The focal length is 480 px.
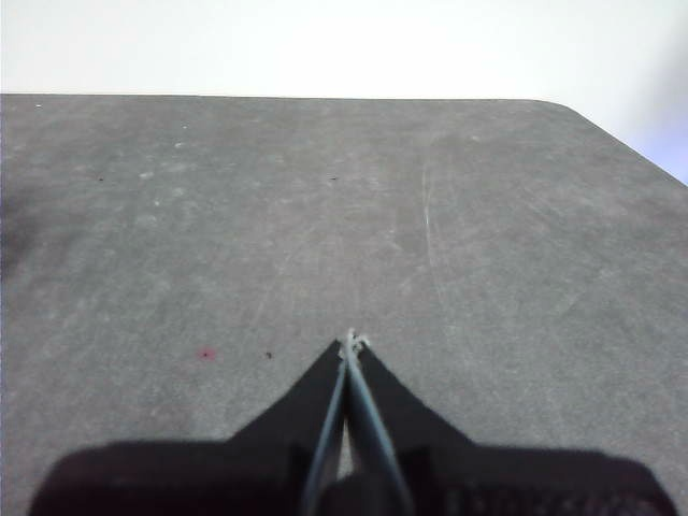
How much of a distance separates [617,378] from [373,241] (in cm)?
20.1

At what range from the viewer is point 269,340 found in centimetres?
30.1

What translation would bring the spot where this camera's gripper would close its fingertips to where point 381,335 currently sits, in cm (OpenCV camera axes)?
(1.8, 2.5, 17.6)

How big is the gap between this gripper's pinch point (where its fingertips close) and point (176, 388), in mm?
170

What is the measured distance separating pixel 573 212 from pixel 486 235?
0.11 m

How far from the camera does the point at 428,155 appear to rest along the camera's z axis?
567 mm

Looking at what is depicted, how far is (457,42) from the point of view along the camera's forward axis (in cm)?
70.3

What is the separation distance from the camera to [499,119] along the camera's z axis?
690mm

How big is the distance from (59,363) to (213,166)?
0.928ft

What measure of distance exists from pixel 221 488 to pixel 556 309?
1.079ft

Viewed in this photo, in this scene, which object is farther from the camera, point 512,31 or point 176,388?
point 512,31

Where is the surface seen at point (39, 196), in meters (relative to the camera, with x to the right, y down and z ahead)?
(-0.282, -0.054, 0.439)

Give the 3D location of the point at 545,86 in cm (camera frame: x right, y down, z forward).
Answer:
(29.9, -26.3, 75.4)

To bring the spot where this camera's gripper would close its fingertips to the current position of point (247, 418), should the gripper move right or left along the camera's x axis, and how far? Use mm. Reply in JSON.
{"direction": "left", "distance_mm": 54}

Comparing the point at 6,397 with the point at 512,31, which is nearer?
the point at 6,397

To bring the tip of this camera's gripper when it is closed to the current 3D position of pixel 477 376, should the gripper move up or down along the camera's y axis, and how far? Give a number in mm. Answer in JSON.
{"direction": "down", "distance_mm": 45}

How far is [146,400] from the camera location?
25.9 centimetres

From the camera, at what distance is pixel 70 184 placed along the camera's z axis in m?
0.46

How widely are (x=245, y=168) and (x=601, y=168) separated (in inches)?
15.77

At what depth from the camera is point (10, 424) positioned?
24.2 cm

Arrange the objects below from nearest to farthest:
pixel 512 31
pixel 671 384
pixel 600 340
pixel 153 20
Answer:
pixel 671 384
pixel 600 340
pixel 153 20
pixel 512 31

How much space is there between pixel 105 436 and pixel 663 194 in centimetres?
54.0

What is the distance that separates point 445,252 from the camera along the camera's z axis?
1.297 feet

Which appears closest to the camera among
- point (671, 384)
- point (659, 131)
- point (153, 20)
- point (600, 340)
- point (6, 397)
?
point (6, 397)

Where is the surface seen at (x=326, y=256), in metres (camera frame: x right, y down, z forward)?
(-0.021, 0.000, 0.381)

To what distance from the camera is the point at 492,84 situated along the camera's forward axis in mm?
746

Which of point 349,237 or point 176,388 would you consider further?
point 349,237
